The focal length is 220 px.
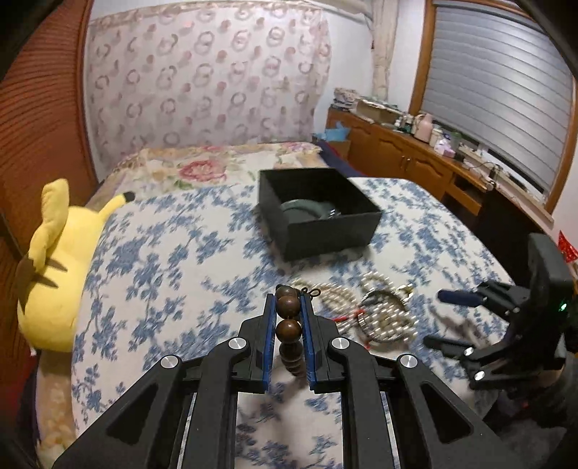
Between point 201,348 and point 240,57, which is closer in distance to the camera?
point 201,348

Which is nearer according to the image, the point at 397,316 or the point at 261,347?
the point at 261,347

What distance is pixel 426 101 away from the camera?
55.10 inches

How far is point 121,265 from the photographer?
0.217 m

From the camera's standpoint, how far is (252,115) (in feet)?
6.003

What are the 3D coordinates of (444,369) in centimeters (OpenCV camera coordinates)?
(16.4, 13.1, 16.4)

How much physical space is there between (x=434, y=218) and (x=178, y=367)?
0.477 meters

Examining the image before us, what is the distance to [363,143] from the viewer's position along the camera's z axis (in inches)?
68.03

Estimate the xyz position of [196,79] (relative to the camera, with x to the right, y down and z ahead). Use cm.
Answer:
(-79.6, -143.4, 139.5)

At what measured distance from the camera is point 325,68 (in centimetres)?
167.1

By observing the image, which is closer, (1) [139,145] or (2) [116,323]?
(2) [116,323]

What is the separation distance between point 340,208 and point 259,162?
0.953 m

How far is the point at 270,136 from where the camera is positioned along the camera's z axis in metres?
2.032

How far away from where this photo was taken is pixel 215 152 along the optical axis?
123.5cm

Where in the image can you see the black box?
(318, 213)

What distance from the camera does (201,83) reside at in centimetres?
143.9

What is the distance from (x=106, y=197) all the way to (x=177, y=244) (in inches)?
32.42

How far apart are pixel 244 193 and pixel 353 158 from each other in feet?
5.970
